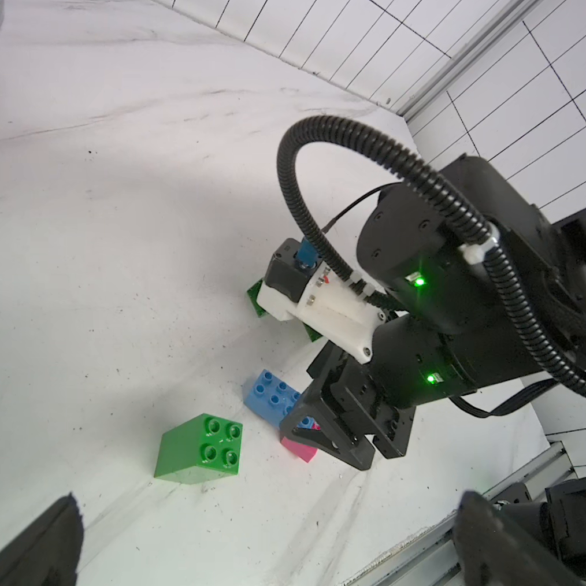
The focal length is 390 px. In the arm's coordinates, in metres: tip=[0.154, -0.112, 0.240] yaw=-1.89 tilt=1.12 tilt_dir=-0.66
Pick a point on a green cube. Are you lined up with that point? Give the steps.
Green cube: at (200, 448)
Where the gripper would land, going straight down: (57, 527)
Offset right in the picture ≈ 0.061 m
Offset up in the picture ≈ 0.041 m
Picture right, in the arm's axes = (cos(yaw), sin(yaw)) = (cos(-1.89), sin(-1.89)) = (-0.314, -0.949)
Picture up, in the arm's axes = (-sin(yaw), cos(yaw)) = (0.949, -0.314)
Move = offset right * picture right + offset up * picture up = 0.061 * (-0.314, -0.949) + 0.041 * (0.949, -0.314) = (0.020, -0.071) m
New position = tip + move = (0.154, -0.112) + (0.020, -0.071) = (0.174, -0.183) m
Distance to move = sqrt(0.020^2 + (-0.071)^2) = 0.074 m
Lined up (within 0.02 m)? 0.074 >= 0.02, so no
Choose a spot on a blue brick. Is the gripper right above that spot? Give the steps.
Blue brick: at (270, 399)
Where the gripper would land, going straight down: (57, 527)
Offset right in the picture ≈ 0.153 m
Offset up in the picture ≈ 0.097 m
Picture right, in the arm's axes = (cos(yaw), sin(yaw)) = (cos(-1.89), sin(-1.89)) = (-0.314, -0.949)
Picture up, in the arm's axes = (-sin(yaw), cos(yaw)) = (0.949, -0.314)
Move = offset right * picture right + offset up * picture up = 0.153 * (-0.314, -0.949) + 0.097 * (0.949, -0.314) = (0.044, -0.176) m
New position = tip + move = (0.154, -0.112) + (0.044, -0.176) = (0.198, -0.288) m
Distance to move = sqrt(0.044^2 + (-0.176)^2) = 0.181 m
Lined up (within 0.02 m)? 0.181 >= 0.02, so no
